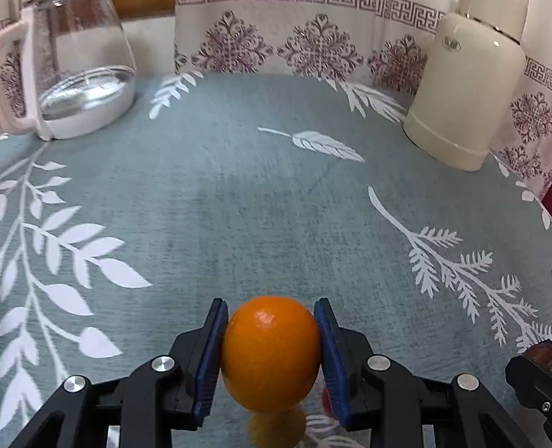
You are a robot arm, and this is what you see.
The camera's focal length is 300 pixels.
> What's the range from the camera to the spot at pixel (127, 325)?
Measured from the camera, the spot at pixel (127, 325) is 15.2 cm away.
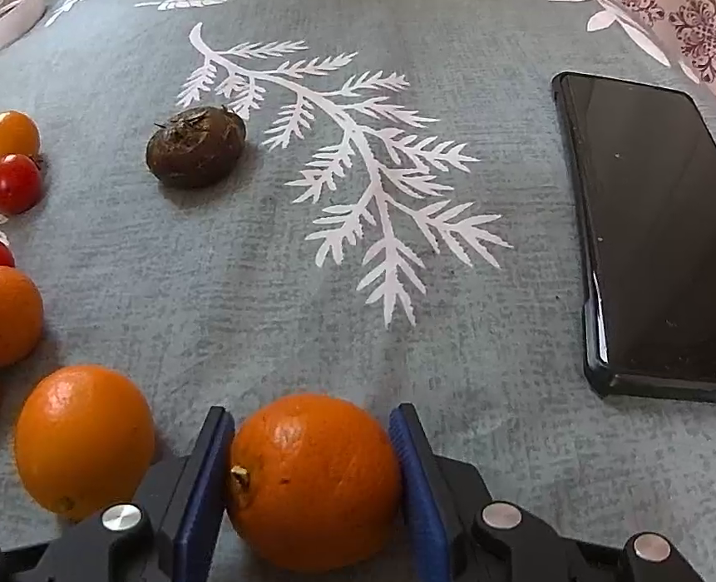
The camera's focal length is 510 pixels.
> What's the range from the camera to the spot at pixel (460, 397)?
Measured from the camera, the spot at pixel (460, 397) is 13.2 cm away.
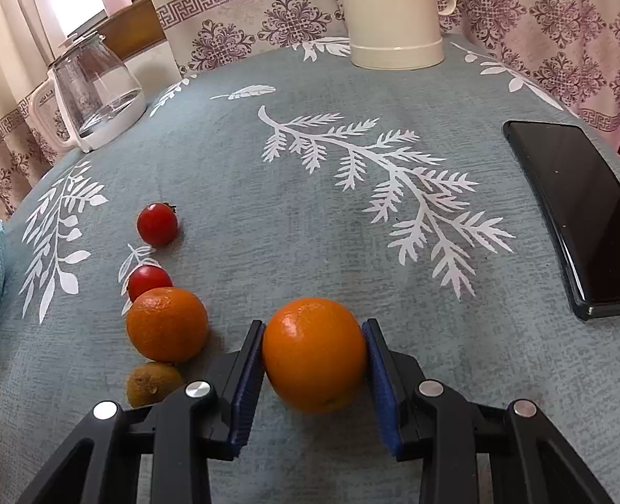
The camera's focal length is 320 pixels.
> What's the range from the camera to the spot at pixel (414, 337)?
Measured from the camera, the spot at pixel (414, 337) is 12.5 cm away.
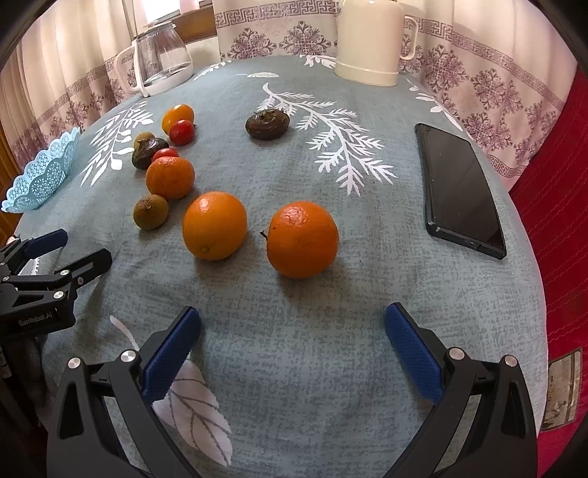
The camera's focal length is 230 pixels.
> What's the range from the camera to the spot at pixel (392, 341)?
Measured from the camera, the spot at pixel (392, 341) is 9.2 cm away.
